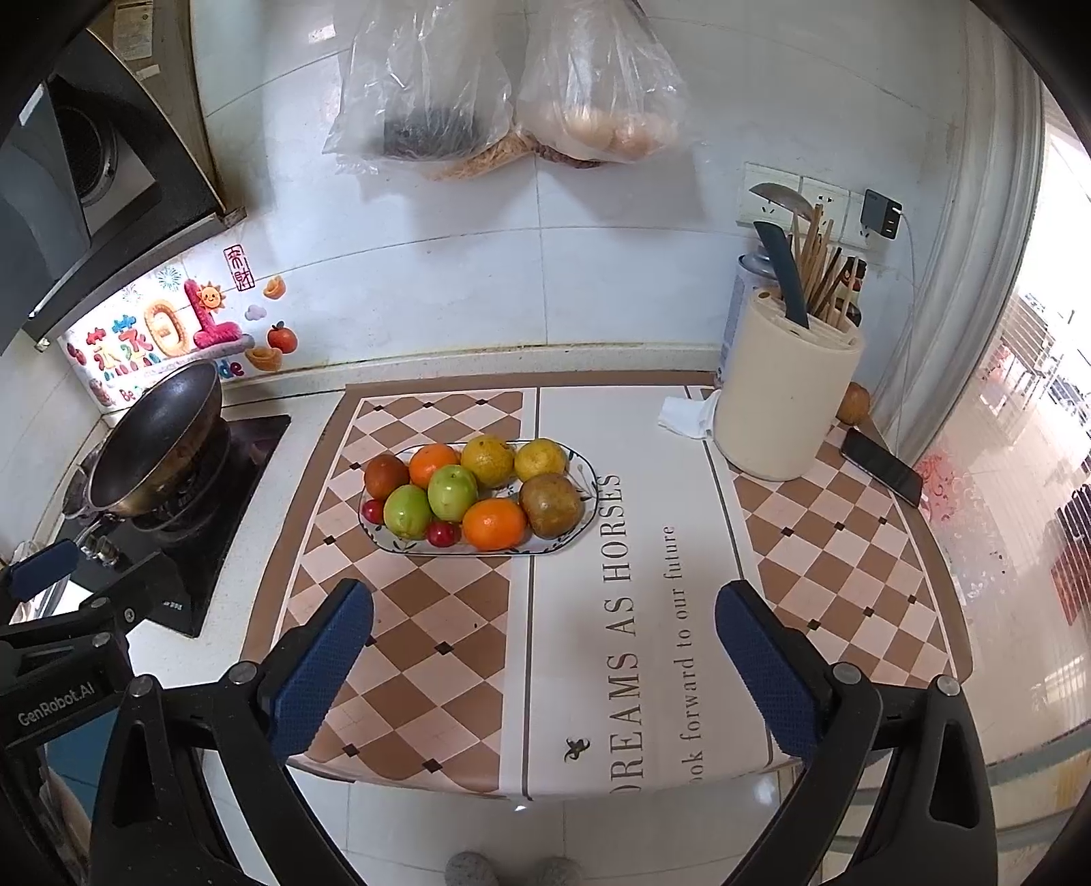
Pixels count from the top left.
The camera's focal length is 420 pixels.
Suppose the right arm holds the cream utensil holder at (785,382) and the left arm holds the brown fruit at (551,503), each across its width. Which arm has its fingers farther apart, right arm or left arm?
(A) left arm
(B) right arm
(B)

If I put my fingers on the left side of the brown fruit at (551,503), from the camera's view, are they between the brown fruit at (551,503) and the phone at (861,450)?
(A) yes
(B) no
(B)

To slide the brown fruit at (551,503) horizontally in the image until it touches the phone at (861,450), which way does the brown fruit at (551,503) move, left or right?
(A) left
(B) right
(B)

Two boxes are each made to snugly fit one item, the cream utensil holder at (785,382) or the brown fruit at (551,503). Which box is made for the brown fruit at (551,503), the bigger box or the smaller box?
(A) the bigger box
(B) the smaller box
(B)

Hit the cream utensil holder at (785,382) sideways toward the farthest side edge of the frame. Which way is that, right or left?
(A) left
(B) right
(A)

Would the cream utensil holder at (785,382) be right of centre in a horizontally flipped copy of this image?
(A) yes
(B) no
(B)

